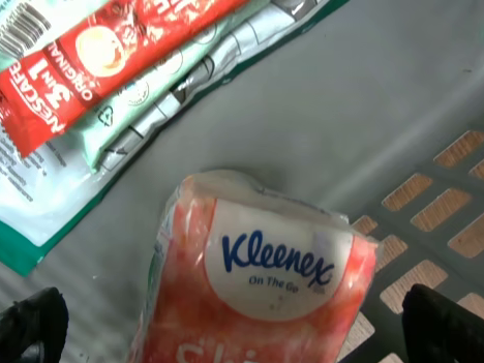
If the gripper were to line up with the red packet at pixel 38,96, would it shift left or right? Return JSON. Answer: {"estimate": "left"}
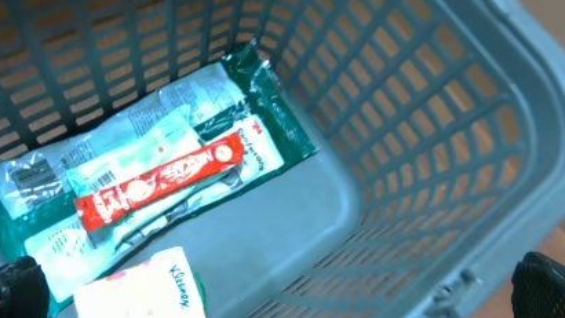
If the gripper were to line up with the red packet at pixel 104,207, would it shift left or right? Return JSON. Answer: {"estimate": "left"}
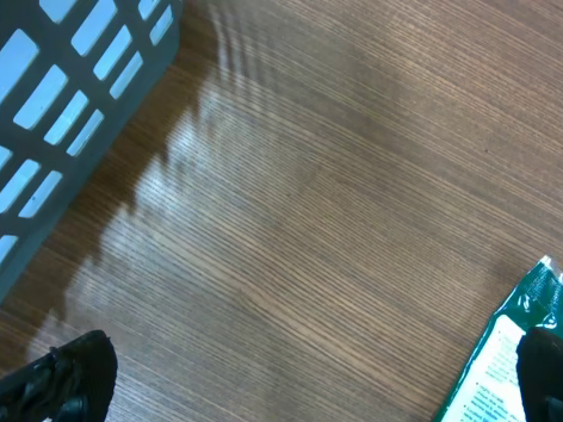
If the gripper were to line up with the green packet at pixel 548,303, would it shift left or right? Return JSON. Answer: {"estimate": "right"}
